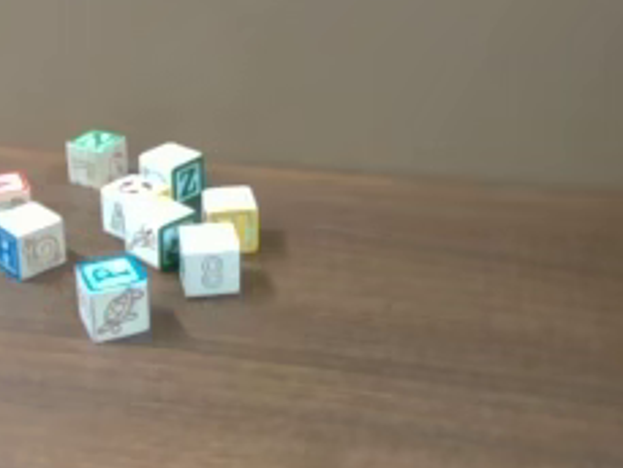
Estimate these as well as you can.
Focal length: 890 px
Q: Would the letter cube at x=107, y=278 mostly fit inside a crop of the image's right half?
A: no
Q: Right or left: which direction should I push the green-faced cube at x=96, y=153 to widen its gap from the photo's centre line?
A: left
